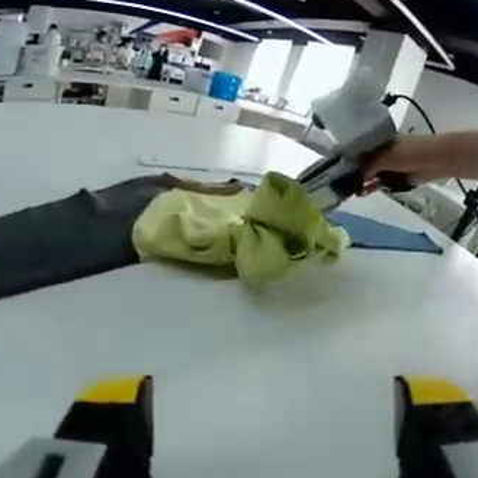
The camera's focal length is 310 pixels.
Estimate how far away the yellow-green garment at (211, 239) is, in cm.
28.9
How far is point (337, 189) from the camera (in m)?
0.30
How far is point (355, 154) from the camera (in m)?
0.30
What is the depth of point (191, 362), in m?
0.19
